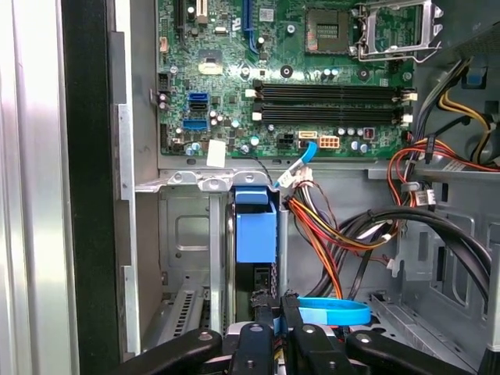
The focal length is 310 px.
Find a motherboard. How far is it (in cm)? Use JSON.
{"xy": [264, 77], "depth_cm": 29.7}
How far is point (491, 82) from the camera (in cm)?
32.0
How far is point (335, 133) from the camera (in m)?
0.303
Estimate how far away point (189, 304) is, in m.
0.283
